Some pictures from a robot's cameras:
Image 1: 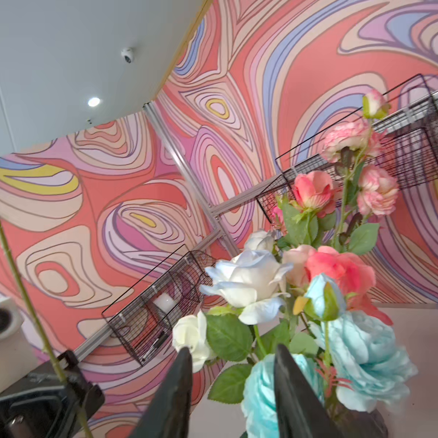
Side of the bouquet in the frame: right.
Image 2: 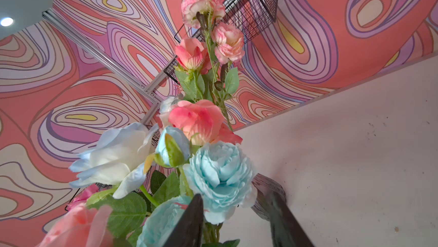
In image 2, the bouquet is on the left.
